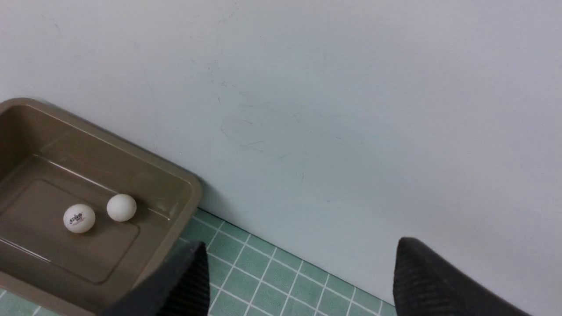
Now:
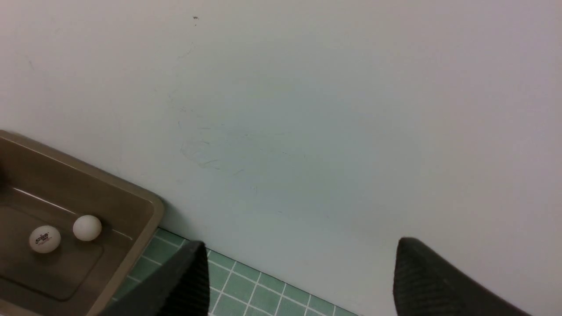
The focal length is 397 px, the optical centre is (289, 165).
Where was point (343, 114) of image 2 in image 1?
[418, 98]
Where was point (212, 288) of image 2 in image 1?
[251, 275]
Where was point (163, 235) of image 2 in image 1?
[202, 216]
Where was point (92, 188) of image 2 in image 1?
[128, 164]
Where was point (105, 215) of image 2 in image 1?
[141, 193]
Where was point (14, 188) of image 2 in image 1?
[48, 160]
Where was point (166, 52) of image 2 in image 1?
[208, 17]
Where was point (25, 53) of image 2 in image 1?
[52, 16]
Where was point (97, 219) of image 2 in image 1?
[132, 199]
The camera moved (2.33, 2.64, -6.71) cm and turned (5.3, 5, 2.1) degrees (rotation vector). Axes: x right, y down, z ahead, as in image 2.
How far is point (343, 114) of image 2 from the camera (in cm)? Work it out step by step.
In image 1: (418, 98)
Lens distortion: small
With the camera's turn undone = (418, 98) rotated by (-5.3, -5, -2.1) degrees = (378, 133)
Shift in x = 378 - 343 = 35 px
Pixels from centre = 378 - 289 = 89 px
Depth = (focal length * move right - pixels from centre * move ahead) / shift = (397 * 2.33 - 89 * (-6.71)) / 35 = (925.01 - (-597.19)) / 35 = 1522.2 / 35 = 43.5 cm
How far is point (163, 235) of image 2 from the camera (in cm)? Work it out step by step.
In image 1: (202, 216)
Lens distortion: small
With the camera's turn undone = (202, 216) rotated by (-5.3, -5, -2.1) degrees = (166, 260)
Shift in y = 260 - 235 = 25 px
Pixels from centre = 260 - 165 = 95 px
Depth = (focal length * move down - pixels from centre * move ahead) / shift = (397 * 2.64 - 95 * (-6.71)) / 25 = (1048.08 - (-637.45)) / 25 = 1685.53 / 25 = 67.4 cm
